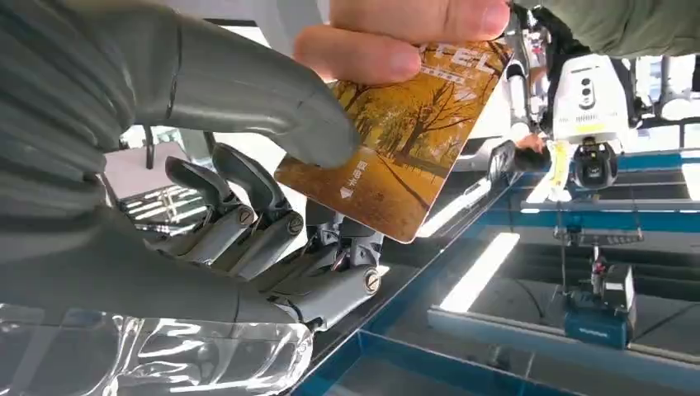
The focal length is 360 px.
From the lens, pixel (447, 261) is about 3.46 m away.
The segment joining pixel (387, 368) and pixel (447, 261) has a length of 1.35 m.
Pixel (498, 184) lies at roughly 4.95 m from the camera.
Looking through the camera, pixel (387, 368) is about 2.44 m away.
